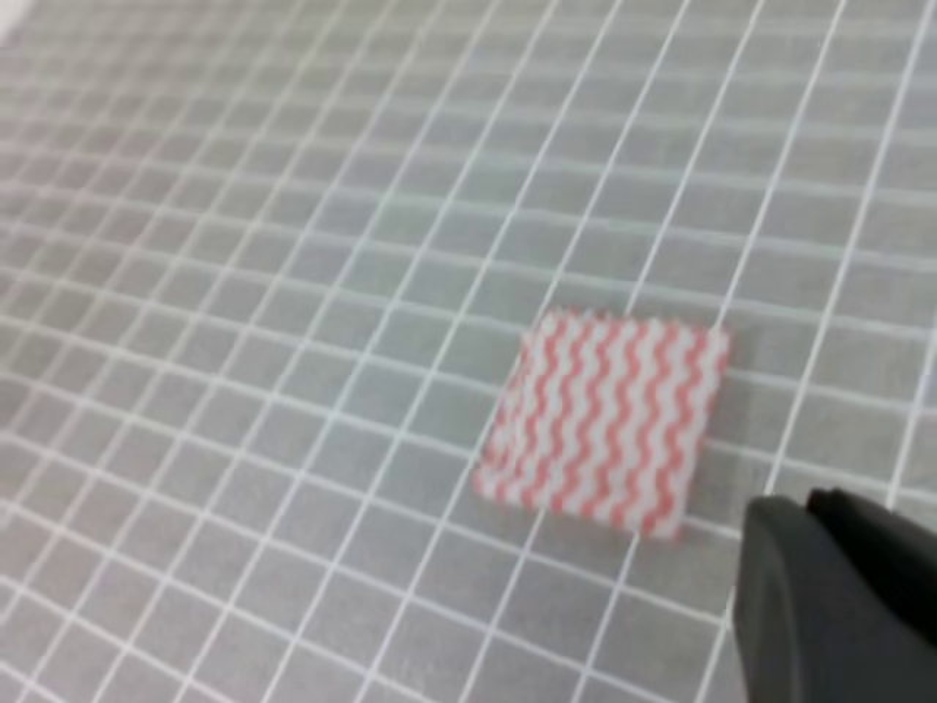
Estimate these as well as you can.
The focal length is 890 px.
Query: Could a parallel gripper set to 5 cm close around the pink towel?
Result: Nope
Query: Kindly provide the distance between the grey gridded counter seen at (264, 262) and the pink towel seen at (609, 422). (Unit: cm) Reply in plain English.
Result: I'd say 28 cm.
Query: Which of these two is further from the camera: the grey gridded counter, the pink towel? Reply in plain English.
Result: It's the grey gridded counter.
